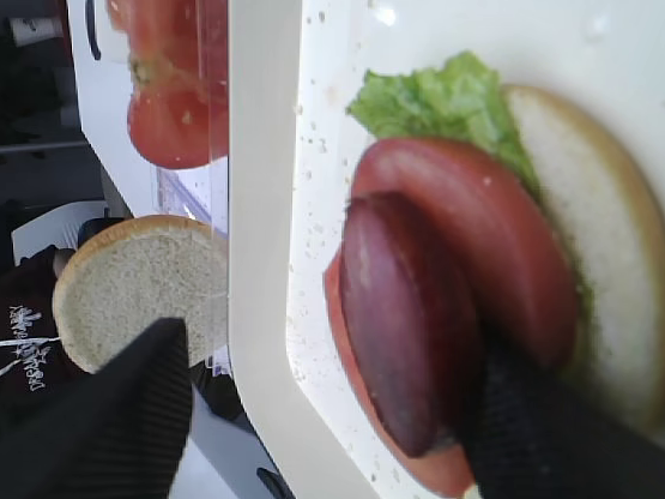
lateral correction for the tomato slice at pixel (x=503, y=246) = right
